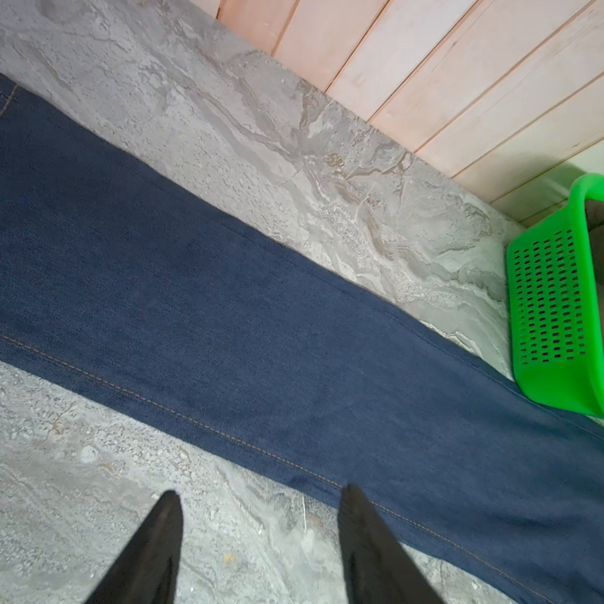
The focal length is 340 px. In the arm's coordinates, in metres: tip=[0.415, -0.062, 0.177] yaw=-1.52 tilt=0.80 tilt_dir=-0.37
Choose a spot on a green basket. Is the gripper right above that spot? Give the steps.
Green basket: at (539, 265)
Spot straight below the gripper: (166, 446)
Gap right in the image: about 0.397 m
Gap up in the image: about 0.167 m
Image right, in the arm's axes = (cos(yaw), sin(yaw)) = (cos(-1.52), sin(-1.52)) = (0.051, -0.999)
Image up, in the arm's axes = (-sin(yaw), cos(yaw)) = (0.999, 0.051)
Move = gap right * image right + gap up * image up = 0.397 * (0.051, -0.999) + 0.167 * (0.999, 0.051) = (0.187, -0.388) m
Target = tip + move = (0.415, -0.062) + (0.187, -0.388) = (0.602, -0.450) m
Distance to move = sqrt(0.187^2 + (-0.388)^2) = 0.431 m
Lined up (within 0.02 m)? 0.431 >= 0.02, so no
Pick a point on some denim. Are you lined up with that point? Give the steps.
Denim: at (40, 248)
Spot straight below the gripper: (166, 446)
Gap right in the image: about -0.093 m
Gap up in the image: about 0.125 m
Image right, in the arm's axes = (cos(yaw), sin(yaw)) = (cos(-1.52), sin(-1.52)) = (0.051, -0.999)
Image up, in the arm's axes = (-sin(yaw), cos(yaw)) = (0.999, 0.051)
Move = gap right * image right + gap up * image up = -0.093 * (0.051, -0.999) + 0.125 * (0.999, 0.051) = (0.120, 0.099) m
Target = tip + move = (0.415, -0.062) + (0.120, 0.099) = (0.535, 0.037) m
Distance to move = sqrt(0.120^2 + 0.099^2) = 0.156 m
Lined up (within 0.02 m)? 0.156 >= 0.02, so no
